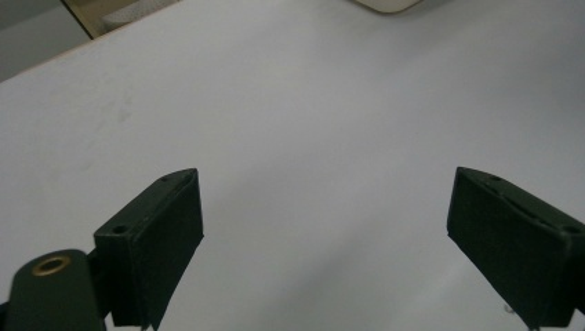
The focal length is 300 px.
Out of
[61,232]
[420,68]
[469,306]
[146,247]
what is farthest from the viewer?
[420,68]

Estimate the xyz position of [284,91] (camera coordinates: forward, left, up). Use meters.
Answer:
(0.246, 0.007, 0.061)

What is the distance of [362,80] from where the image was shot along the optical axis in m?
0.237

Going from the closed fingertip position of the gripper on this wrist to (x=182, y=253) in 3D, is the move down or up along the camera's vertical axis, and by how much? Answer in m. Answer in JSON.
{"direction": "down", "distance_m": 0.017}

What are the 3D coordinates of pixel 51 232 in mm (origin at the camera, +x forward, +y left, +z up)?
(202, 164, -45)

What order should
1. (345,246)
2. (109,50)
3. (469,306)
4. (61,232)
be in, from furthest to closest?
(109,50) > (61,232) > (345,246) > (469,306)

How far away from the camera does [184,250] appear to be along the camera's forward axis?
0.086 meters

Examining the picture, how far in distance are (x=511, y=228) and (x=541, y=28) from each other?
250mm

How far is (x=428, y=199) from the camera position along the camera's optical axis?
6.61 inches

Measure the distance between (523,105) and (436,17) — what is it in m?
0.123

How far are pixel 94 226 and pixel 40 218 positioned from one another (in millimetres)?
49

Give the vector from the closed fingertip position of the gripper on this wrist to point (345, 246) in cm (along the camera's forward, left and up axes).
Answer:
(4.7, -1.9, -3.6)

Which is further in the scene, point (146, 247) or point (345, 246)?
point (345, 246)

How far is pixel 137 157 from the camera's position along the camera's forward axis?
23.1cm

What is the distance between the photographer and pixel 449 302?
13.7cm

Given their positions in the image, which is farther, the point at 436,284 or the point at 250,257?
the point at 250,257

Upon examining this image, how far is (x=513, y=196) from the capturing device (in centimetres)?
7.5

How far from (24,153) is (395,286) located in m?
0.314

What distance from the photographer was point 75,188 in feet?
0.734

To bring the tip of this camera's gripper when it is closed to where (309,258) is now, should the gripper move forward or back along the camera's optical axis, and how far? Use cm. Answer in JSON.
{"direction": "forward", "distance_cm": 4.7}

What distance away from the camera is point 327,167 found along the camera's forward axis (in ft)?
0.635

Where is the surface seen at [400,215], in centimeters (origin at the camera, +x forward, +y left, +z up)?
(16.6, -6.0, -2.8)

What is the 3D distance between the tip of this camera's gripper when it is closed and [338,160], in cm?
8.5

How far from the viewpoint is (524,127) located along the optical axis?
0.185m

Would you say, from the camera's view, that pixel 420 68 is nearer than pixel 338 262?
No

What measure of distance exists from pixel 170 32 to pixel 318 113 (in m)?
0.232

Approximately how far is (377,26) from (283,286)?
24.2 centimetres
